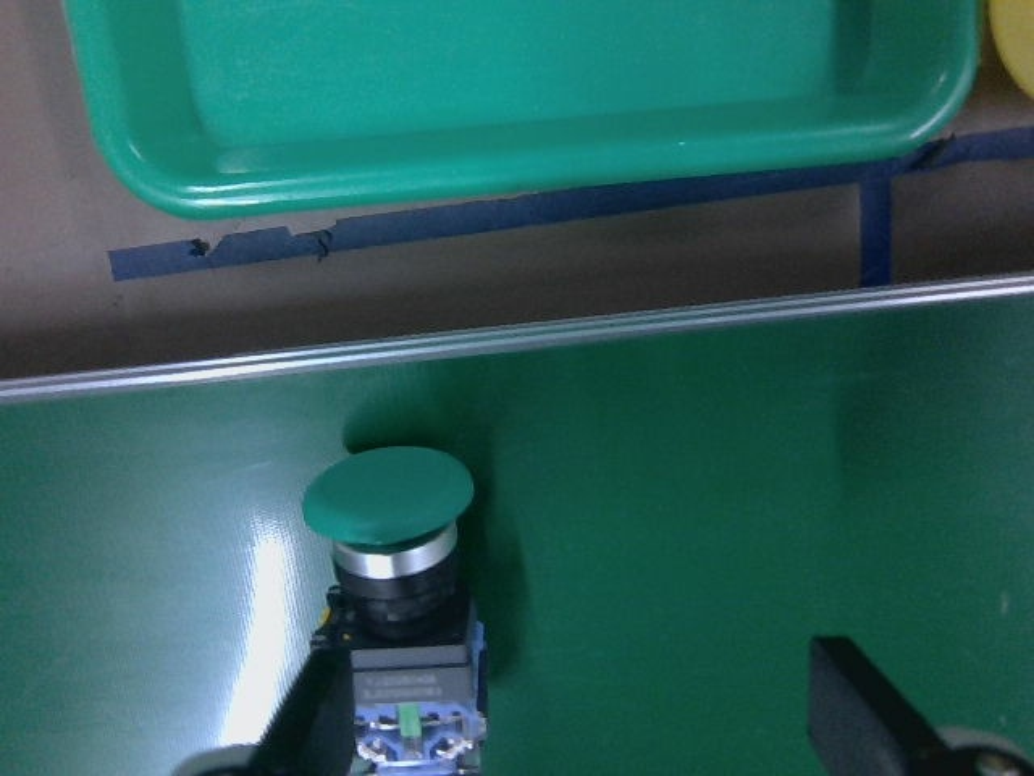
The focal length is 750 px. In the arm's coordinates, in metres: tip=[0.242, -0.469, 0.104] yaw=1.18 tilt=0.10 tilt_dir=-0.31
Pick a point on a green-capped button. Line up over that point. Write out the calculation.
Green-capped button: at (382, 497)
Where the gripper would land: (565, 582)
Error right in the image: about -0.044 m
Error up in the image: about 0.031 m
Image right, in the arm's axes = (cos(yaw), sin(yaw)) = (cos(1.18), sin(1.18)) = (0.381, 0.925)
Image up, in the arm's axes = (-sin(yaw), cos(yaw)) = (-0.925, 0.381)
Move = error right * image right + error up * image up = -0.044 * (0.381, 0.925) + 0.031 * (-0.925, 0.381) = (-0.045, -0.029) m
Goal = tip + move = (0.242, -0.469) + (-0.045, -0.029) = (0.197, -0.498) m
Distance to move = sqrt((-0.045)^2 + (-0.029)^2) = 0.054 m
Lined up before moving (within 0.02 m)? 0.054 >= 0.02, so no
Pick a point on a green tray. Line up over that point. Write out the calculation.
Green tray: at (256, 105)
Where the gripper would land: (565, 582)
Error right in the image: about -0.091 m
Error up in the image: about 0.131 m
Image right, in the arm's axes = (cos(yaw), sin(yaw)) = (cos(1.18), sin(1.18)) = (0.381, 0.925)
Image up, in the arm's axes = (-sin(yaw), cos(yaw)) = (-0.925, 0.381)
Move = error right * image right + error up * image up = -0.091 * (0.381, 0.925) + 0.131 * (-0.925, 0.381) = (-0.156, -0.034) m
Goal = tip + move = (0.242, -0.469) + (-0.156, -0.034) = (0.086, -0.503) m
Distance to move = sqrt((-0.156)^2 + (-0.034)^2) = 0.160 m
Lined up before moving (within 0.02 m)? 0.160 >= 0.02, so no
